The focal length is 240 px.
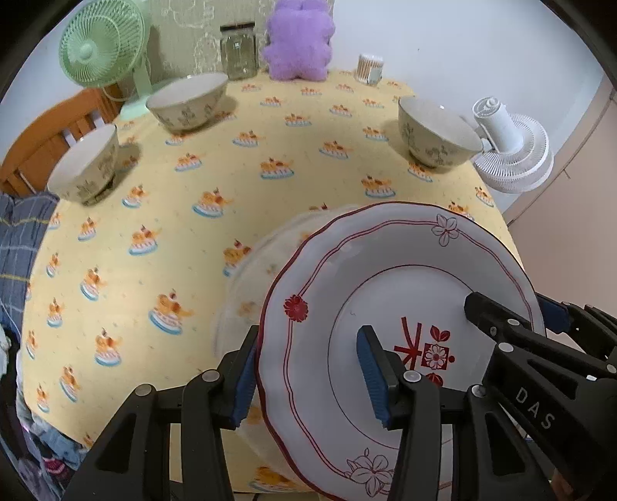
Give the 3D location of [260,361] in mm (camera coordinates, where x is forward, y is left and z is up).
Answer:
(93, 21, -39)

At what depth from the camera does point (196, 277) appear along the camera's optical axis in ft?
0.62

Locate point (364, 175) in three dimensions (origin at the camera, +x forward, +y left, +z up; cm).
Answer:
(25.4, -6.2, 10.8)

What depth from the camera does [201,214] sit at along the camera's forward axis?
215 mm

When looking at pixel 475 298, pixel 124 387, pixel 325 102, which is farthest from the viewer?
pixel 325 102

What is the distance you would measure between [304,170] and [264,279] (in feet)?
0.51

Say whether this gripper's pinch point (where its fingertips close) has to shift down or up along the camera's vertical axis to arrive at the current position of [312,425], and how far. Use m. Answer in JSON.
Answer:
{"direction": "down", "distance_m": 0.033}

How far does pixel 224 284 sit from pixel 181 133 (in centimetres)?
26.4

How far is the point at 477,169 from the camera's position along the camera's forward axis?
20.45 inches

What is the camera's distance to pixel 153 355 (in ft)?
0.51

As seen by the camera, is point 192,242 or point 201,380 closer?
point 201,380

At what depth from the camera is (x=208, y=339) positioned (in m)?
0.17

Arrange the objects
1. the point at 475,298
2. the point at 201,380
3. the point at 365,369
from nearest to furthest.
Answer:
1. the point at 201,380
2. the point at 365,369
3. the point at 475,298

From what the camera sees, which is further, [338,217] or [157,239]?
[157,239]

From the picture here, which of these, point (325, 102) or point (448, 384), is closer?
point (448, 384)

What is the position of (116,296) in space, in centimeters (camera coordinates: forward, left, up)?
(17.2, 18.8, -2.7)

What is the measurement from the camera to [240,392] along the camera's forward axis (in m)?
0.07

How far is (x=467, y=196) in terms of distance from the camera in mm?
265

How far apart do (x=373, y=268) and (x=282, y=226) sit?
11.3 cm

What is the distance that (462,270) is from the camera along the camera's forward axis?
0.13m

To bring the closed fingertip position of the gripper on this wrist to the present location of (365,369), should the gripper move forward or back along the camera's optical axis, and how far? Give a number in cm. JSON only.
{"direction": "back", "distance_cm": 3.6}

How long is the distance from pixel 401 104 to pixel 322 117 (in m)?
0.12

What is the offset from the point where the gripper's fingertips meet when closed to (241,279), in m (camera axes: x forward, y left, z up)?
(0.018, 0.045, 0.028)

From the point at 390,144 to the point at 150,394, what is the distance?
14.14 inches

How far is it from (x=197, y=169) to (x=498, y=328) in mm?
313

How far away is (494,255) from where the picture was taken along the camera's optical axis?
119 mm

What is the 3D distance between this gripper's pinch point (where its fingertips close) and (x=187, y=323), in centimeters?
10.9
